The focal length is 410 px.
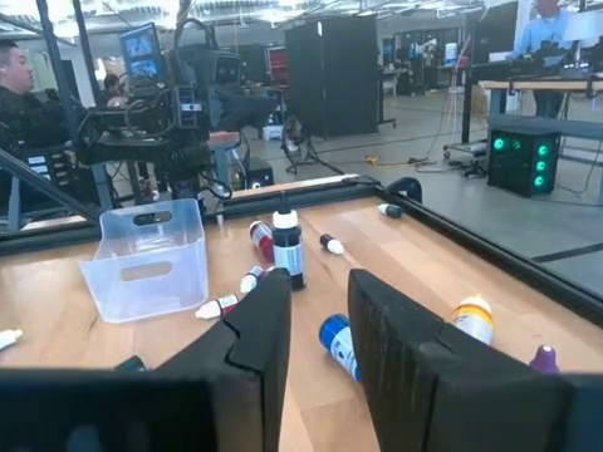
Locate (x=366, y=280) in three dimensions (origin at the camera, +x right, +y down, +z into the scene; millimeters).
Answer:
(15, 13, 95)

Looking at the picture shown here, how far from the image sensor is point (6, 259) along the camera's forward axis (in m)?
0.654

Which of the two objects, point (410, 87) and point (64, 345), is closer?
point (64, 345)

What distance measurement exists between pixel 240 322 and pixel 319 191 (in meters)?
0.771

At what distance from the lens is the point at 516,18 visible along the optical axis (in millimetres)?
3294

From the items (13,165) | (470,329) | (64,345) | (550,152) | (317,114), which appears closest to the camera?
(470,329)

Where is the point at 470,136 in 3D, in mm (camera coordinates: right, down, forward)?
(1844, -984, 4495)

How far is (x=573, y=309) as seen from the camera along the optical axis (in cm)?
41.1

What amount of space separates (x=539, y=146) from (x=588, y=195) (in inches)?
22.06

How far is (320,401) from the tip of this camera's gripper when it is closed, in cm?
24.5

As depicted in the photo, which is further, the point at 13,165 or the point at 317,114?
the point at 317,114

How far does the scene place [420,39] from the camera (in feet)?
15.294

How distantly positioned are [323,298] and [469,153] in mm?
4293

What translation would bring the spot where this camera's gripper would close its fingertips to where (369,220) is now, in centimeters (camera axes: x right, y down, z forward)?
(11.0, -2.8, 58.3)

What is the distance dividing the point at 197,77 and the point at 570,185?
12.112 ft

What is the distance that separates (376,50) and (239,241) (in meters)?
4.512

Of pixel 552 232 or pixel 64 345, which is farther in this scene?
pixel 552 232

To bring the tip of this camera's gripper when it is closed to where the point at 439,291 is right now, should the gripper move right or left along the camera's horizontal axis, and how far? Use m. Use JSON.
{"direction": "right", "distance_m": 0.150}

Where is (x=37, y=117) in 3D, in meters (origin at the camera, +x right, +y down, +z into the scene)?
(-1.250, -0.513, 1.824)

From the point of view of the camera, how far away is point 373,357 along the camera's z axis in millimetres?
84

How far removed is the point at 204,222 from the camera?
745mm

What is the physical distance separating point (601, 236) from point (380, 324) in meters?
3.091

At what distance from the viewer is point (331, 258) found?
565 mm

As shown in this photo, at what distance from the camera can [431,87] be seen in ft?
15.934

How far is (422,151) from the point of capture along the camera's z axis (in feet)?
14.628

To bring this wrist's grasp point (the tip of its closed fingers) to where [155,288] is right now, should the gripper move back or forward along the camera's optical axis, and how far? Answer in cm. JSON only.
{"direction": "forward", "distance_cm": 34.0}

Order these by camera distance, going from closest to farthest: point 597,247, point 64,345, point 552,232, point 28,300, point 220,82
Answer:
point 64,345
point 28,300
point 220,82
point 597,247
point 552,232
